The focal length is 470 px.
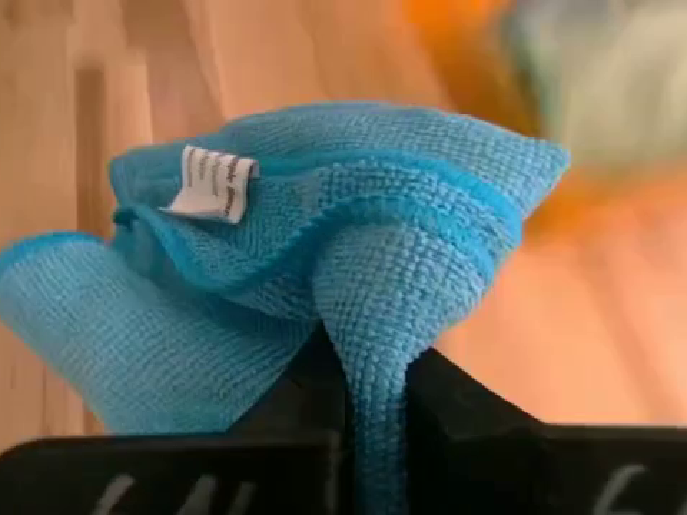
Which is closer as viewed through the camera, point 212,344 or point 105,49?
point 212,344

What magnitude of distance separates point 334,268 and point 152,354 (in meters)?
0.049

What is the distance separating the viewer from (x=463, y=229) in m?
0.091

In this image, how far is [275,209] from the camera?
10.6cm

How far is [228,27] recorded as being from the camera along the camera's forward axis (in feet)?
0.944

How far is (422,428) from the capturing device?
0.064m

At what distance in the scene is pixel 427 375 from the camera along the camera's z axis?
76mm

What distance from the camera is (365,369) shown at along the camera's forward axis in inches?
3.16

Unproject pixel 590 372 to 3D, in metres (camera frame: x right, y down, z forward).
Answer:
(0.119, 0.056, 0.229)

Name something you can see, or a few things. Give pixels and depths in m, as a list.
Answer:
- teal towel (371,344): 0.081 m
- teal-blue microfiber towel (284,243): 0.102 m

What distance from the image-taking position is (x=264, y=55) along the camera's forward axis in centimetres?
28.2

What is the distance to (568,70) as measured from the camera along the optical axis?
0.660 ft

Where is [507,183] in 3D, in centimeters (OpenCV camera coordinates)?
(3.4, -1.5, 9.8)

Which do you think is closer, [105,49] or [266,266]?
[266,266]

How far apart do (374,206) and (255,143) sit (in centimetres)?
4.3

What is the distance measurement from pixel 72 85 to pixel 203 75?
0.247ft
